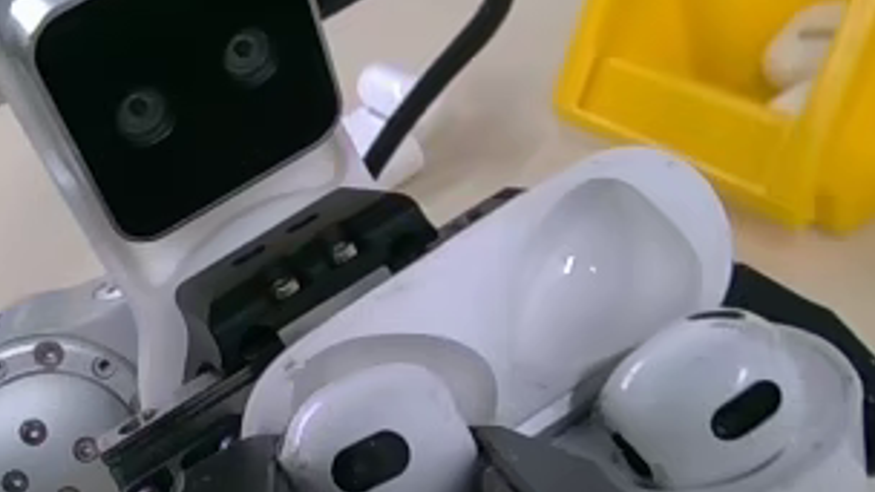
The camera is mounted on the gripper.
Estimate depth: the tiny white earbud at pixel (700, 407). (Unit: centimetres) 11.6 centimetres
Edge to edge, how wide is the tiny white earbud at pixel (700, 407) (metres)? 0.020 metres
